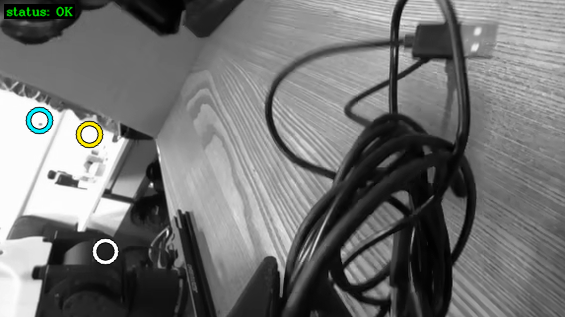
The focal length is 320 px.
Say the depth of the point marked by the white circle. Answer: Roughly 1.1ft from the viewpoint.
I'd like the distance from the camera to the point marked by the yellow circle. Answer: 7.1ft, roughly.
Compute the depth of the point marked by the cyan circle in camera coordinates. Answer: Estimated at 6.7ft.
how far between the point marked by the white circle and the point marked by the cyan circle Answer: Somewhere around 7.2ft.
